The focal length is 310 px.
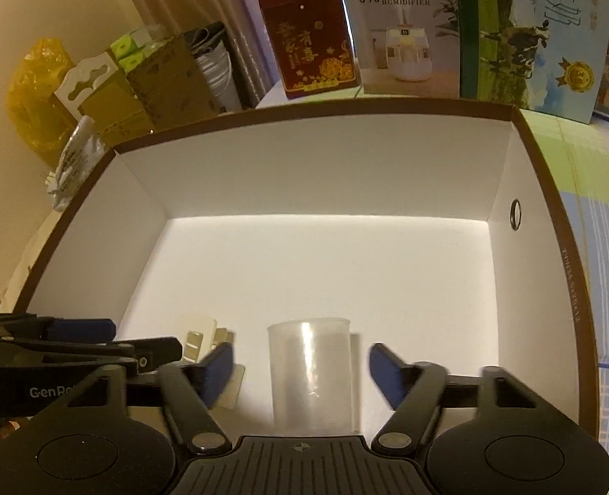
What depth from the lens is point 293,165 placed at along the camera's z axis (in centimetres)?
24.3

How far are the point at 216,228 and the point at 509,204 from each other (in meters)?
0.26

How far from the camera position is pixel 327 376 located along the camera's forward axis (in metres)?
0.19

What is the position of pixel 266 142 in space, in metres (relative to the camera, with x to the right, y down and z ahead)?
(-0.028, -0.079, 0.228)

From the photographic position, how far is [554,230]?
0.12 metres

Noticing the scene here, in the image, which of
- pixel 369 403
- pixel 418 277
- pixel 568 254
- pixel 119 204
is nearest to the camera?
pixel 568 254

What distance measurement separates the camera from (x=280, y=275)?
0.862 ft

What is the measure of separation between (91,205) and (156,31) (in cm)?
110.3

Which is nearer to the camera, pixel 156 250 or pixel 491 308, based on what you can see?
pixel 491 308

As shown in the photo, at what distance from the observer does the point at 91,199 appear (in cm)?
23.9

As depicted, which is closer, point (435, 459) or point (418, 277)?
point (435, 459)

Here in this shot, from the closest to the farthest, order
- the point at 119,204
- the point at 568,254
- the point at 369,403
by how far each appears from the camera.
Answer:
1. the point at 568,254
2. the point at 369,403
3. the point at 119,204

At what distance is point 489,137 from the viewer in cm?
17.6

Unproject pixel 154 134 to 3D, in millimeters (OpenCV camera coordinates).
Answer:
(-129, -100, 243)

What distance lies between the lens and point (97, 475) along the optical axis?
0.04 metres

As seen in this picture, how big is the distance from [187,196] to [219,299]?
0.369 feet

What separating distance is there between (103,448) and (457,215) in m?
0.27

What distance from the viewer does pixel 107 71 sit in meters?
0.98

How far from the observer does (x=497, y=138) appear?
17.4 centimetres

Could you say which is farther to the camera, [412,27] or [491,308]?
[412,27]

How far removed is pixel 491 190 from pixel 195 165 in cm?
24.4

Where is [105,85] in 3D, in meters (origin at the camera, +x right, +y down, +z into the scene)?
(-0.719, -0.615, 0.894)

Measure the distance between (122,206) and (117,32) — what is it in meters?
1.59
